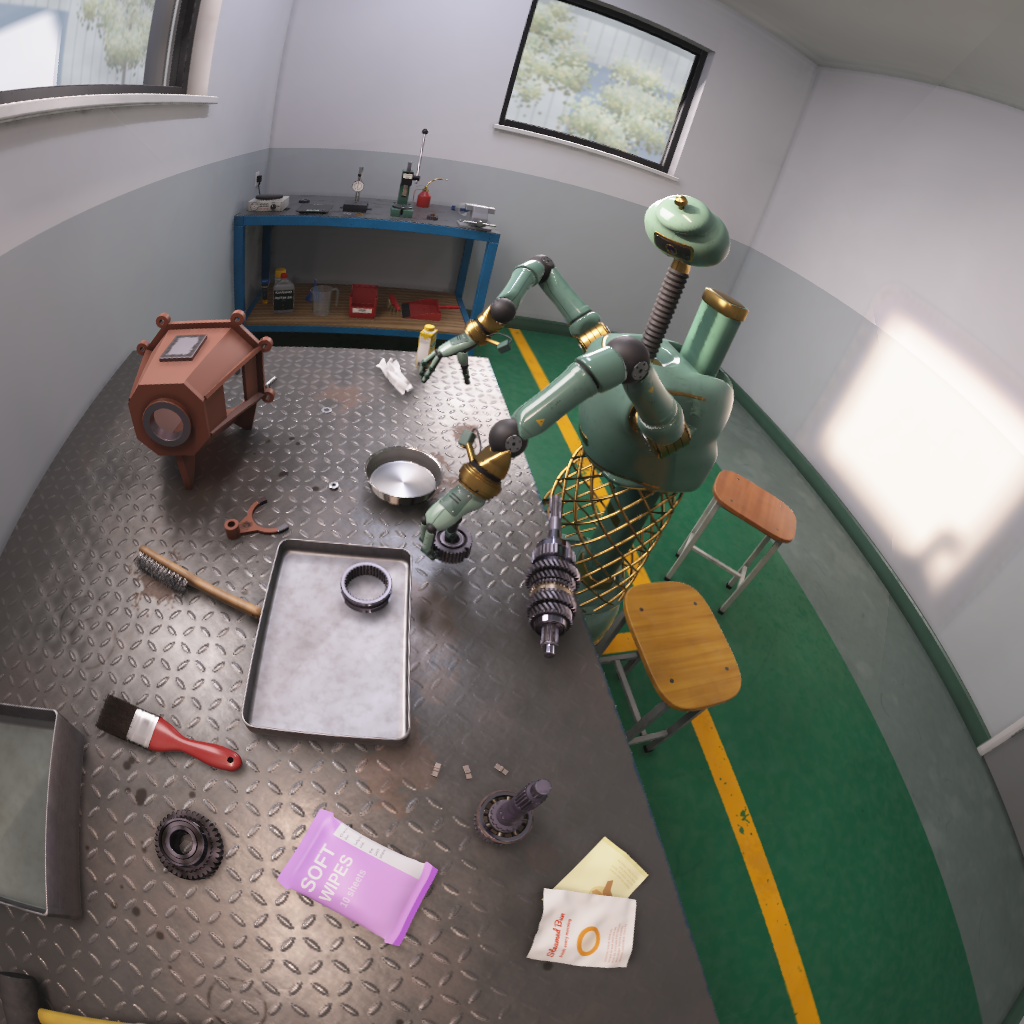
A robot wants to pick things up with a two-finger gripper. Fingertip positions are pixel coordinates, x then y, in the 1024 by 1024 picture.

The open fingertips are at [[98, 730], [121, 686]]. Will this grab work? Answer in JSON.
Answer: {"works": false, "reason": "off_balance"}

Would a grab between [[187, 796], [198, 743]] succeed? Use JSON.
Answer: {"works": false, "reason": "off_balance"}

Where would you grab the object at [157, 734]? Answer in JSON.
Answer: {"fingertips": [[160, 762], [176, 716]]}

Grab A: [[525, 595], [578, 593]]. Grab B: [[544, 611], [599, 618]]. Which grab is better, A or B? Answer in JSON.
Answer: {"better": "A", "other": "finger_hits_object"}

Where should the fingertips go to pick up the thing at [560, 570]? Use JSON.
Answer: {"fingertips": [[523, 591], [578, 598]]}

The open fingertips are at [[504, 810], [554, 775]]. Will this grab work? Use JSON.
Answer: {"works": true}

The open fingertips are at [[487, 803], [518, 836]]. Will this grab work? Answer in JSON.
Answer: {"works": false, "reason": "misses"}

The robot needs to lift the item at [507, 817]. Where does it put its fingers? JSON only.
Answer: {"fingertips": [[517, 778], [548, 812]]}

